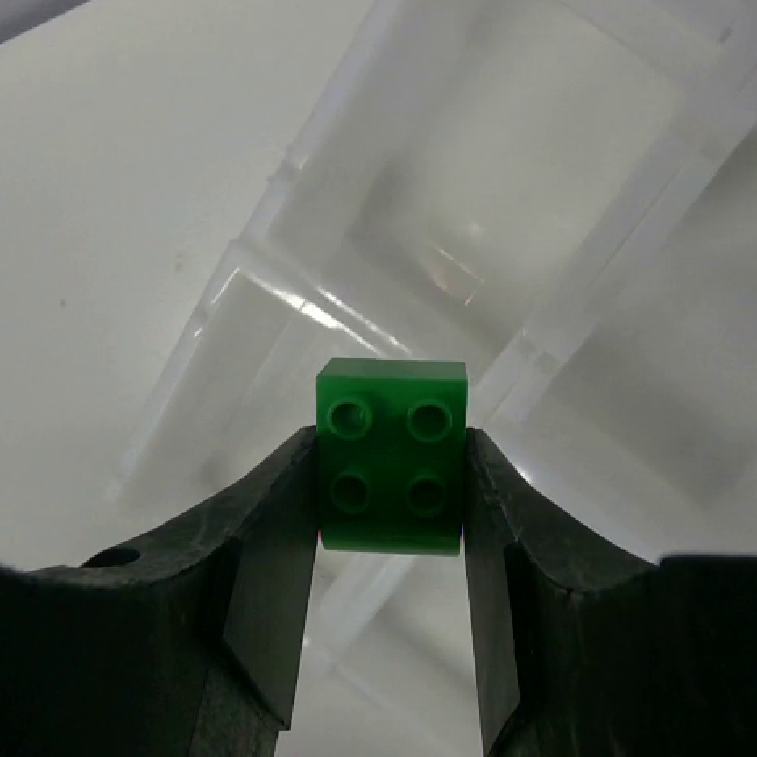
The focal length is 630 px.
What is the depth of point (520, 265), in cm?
29.8
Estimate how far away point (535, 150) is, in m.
0.288
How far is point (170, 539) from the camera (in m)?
0.083
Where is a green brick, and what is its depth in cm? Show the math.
Pixel: (389, 417)
Endpoints: (386, 551), (393, 360)
Span in the image = √((393 − 386)² + (551 − 360)²) = 191 px
True span ≈ 4.1 cm
Distance = focal length × true span ÷ span in the image = 630 × 4.1 ÷ 191 = 13.5 cm
